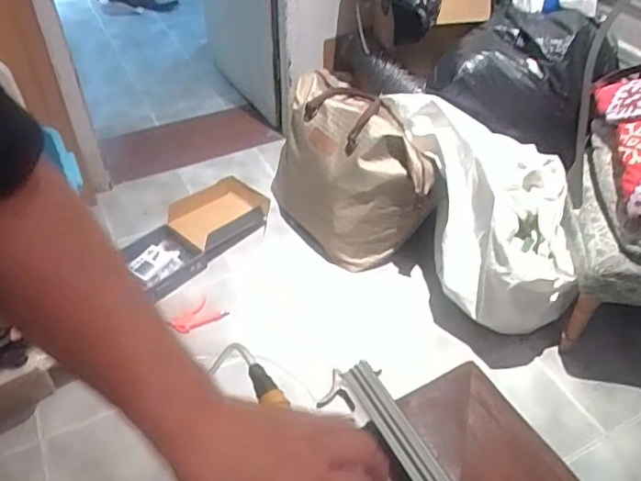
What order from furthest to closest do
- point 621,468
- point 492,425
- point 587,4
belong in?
point 587,4
point 621,468
point 492,425

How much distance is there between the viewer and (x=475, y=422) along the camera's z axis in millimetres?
532

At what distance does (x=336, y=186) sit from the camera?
161.5 cm

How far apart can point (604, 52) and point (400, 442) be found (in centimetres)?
134.6

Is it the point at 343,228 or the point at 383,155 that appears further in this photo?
the point at 343,228

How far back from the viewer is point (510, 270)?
127.9 cm

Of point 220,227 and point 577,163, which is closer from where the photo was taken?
point 577,163

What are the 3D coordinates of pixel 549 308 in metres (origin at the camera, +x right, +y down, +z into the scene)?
(0.592, 0.177, 1.437)

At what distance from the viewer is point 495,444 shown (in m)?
0.517

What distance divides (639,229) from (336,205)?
0.788 metres

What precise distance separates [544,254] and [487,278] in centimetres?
15.6

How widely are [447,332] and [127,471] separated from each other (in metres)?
0.867

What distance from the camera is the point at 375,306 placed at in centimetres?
163.4

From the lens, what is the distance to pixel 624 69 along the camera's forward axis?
4.743 ft

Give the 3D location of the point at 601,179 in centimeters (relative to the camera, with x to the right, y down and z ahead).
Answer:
(67.6, -14.7, 134.2)

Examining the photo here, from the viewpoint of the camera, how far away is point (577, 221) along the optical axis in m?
1.381

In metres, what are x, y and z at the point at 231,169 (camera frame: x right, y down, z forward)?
(-0.324, -0.261, 2.038)

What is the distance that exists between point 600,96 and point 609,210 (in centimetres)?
33.8

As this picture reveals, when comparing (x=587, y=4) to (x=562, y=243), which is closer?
(x=562, y=243)

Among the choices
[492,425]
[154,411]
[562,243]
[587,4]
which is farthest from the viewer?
[587,4]

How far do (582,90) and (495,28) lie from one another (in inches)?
10.95

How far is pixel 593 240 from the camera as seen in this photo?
129.1cm

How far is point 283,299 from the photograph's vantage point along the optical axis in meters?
1.702
